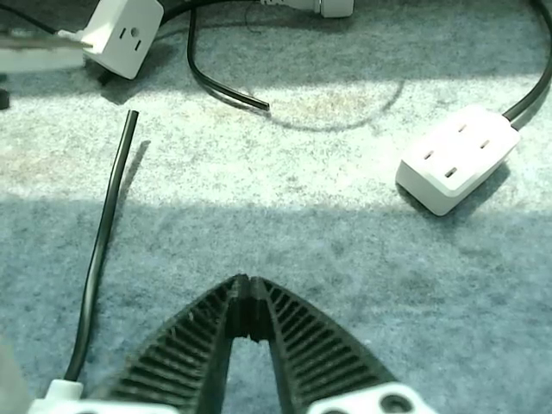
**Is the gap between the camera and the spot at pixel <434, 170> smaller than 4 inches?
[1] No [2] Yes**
[1] No

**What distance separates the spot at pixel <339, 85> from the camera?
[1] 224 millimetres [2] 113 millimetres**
[1] 224 millimetres

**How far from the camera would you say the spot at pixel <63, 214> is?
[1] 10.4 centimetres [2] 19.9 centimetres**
[2] 19.9 centimetres

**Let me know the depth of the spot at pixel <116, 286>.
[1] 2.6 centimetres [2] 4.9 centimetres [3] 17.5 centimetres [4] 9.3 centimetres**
[3] 17.5 centimetres

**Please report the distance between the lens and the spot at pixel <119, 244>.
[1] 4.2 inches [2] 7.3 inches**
[2] 7.3 inches

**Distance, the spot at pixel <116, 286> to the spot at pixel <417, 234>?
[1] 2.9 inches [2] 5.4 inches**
[2] 5.4 inches

